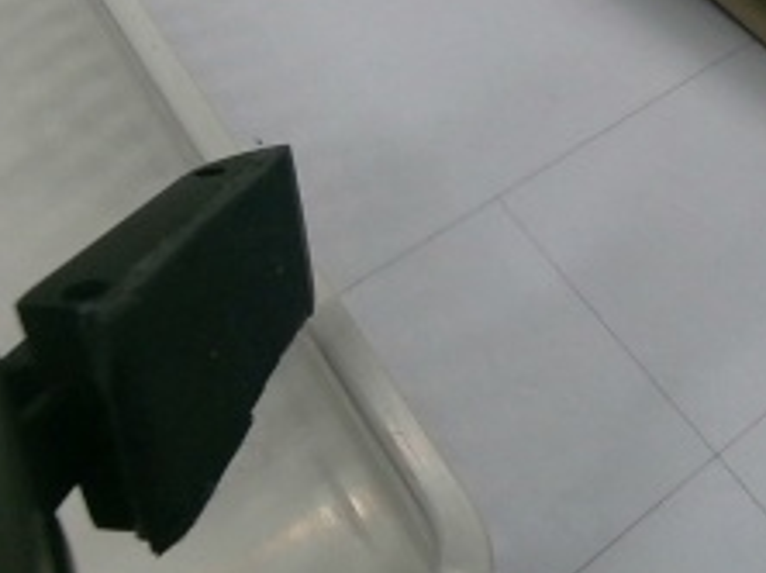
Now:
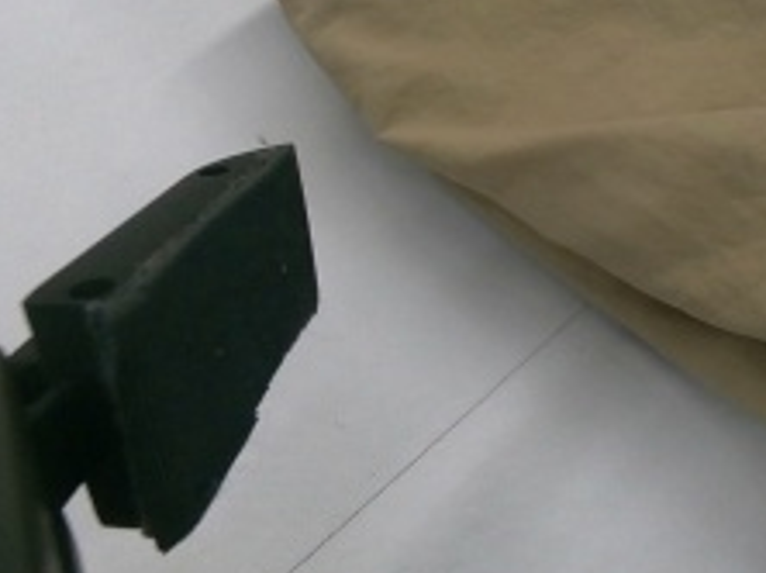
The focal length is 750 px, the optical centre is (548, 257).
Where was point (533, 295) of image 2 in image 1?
[709, 29]
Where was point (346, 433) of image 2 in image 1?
[559, 103]
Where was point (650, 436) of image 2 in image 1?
out of view
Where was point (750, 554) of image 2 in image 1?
out of view
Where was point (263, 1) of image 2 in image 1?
out of view
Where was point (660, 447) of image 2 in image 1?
out of view
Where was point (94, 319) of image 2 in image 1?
on the gripper
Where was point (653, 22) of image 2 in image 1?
out of view
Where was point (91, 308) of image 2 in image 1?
on the gripper
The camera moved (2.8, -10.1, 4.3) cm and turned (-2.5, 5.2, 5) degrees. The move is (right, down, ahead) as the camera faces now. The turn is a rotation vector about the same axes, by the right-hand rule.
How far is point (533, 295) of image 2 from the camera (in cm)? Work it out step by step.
Same point in image 1: (709, 29)
Lens distortion: small
With the camera's turn undone = (709, 29) rotated by (2.5, -5.2, -5) degrees = (619, -14)
Disparity in y = -14 − 295 = -309 px
Pixels from centre = -14 − 257 = -271 px
Depth = (focal length × move down − pixels from centre × move ahead) / disparity = (750 × (-10.1) − (-271) × 4.3) / (-309) = (-7575 − (-1165.3)) / (-309) = -6409.7 / (-309) = 20.7 cm
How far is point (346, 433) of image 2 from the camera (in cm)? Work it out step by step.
Same point in image 1: (559, 103)
Lens distortion: small
With the camera's turn undone = (559, 103) rotated by (2.5, -5.2, -5) degrees = (476, 71)
Disparity in y = 71 − 433 = -362 px
Pixels from centre = 71 − 257 = -186 px
Depth = (focal length × move down − pixels from centre × move ahead) / disparity = (750 × (-10.1) − (-186) × 4.3) / (-362) = (-7575 − (-799.8)) / (-362) = -6775.2 / (-362) = 18.7 cm
